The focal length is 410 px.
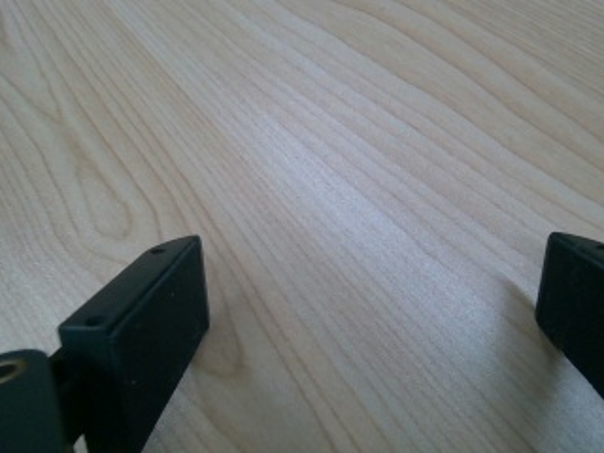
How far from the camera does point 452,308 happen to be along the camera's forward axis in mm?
100

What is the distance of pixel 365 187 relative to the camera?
11.9 centimetres

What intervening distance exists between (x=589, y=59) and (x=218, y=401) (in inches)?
6.43

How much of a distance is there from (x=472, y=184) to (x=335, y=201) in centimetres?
4.1

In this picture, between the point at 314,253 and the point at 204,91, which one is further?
the point at 204,91

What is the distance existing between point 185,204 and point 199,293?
39mm

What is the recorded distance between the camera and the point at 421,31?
0.15 m

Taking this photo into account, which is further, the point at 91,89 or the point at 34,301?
the point at 91,89

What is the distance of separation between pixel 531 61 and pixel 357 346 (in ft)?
0.39

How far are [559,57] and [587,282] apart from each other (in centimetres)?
10.6

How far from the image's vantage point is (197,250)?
8.8 cm

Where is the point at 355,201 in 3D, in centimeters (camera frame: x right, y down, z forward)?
(1.6, -0.7, 11.7)

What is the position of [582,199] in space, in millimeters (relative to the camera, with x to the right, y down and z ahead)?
(81, -8, 112)

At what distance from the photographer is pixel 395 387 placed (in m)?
0.09

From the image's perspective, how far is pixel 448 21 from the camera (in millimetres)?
152

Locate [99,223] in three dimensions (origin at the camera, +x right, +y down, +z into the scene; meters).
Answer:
(-0.056, -0.001, 0.119)

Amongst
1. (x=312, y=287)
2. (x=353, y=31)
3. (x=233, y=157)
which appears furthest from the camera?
(x=353, y=31)

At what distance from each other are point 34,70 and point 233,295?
0.11 meters

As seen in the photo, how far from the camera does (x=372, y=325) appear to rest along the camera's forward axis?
10.0 centimetres

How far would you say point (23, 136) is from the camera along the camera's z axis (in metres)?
0.14

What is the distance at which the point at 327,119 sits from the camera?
132mm

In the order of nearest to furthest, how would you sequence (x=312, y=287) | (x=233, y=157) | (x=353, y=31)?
1. (x=312, y=287)
2. (x=233, y=157)
3. (x=353, y=31)
